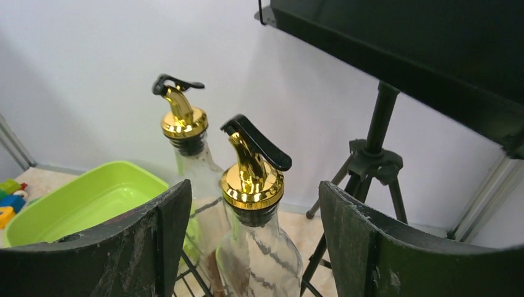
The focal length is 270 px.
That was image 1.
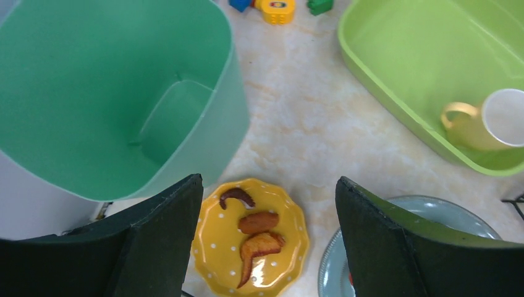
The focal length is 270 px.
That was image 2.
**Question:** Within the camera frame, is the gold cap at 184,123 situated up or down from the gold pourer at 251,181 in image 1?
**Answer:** up

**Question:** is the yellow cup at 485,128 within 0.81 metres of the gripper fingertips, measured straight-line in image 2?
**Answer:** yes

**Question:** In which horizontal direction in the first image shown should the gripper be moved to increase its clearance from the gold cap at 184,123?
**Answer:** right

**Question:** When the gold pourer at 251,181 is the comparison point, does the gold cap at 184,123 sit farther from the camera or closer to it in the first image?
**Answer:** farther

